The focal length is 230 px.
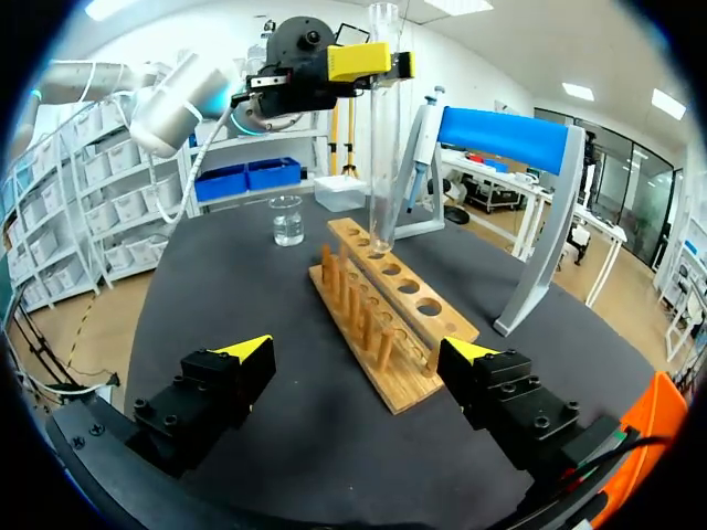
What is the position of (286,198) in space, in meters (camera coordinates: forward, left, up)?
(0.436, 0.141, 0.117)

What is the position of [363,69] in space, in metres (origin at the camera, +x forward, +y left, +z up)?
(0.107, -0.004, 0.114)

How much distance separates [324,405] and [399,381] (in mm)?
74

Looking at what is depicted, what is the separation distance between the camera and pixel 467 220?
1.72 m

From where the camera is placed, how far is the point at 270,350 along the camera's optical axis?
12.4cm

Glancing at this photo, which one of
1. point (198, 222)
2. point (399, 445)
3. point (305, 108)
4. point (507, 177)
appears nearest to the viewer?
point (399, 445)

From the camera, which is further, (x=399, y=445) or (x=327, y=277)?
(x=327, y=277)

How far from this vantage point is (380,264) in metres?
0.23

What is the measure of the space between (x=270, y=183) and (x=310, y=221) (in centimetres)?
129.4

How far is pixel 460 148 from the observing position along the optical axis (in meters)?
2.12

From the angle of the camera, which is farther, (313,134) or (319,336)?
(313,134)

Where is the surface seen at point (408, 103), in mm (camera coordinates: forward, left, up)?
(2372, -616, 1901)

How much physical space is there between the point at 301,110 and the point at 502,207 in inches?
153.32

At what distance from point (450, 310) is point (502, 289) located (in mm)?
221

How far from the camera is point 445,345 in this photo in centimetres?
12.3

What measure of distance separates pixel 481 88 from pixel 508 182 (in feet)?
8.71

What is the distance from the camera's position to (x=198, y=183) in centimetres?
134.9

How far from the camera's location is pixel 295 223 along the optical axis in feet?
1.38

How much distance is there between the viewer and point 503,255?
42.3cm

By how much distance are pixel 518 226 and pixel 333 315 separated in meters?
3.26

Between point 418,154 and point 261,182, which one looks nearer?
point 418,154

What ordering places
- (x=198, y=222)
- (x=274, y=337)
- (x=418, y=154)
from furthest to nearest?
1. (x=198, y=222)
2. (x=418, y=154)
3. (x=274, y=337)

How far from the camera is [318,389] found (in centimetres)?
19.9
